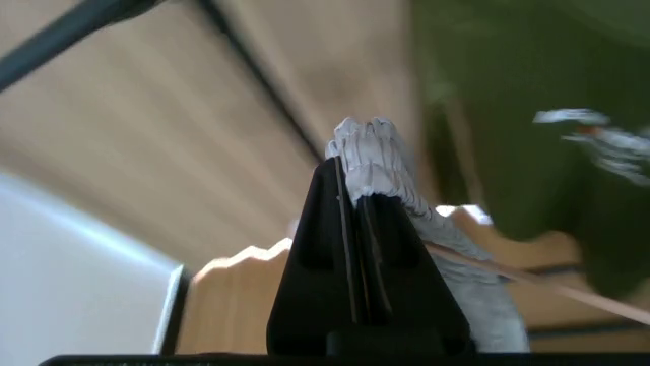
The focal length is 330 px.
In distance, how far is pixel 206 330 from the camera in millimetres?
1364

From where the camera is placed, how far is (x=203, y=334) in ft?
4.470
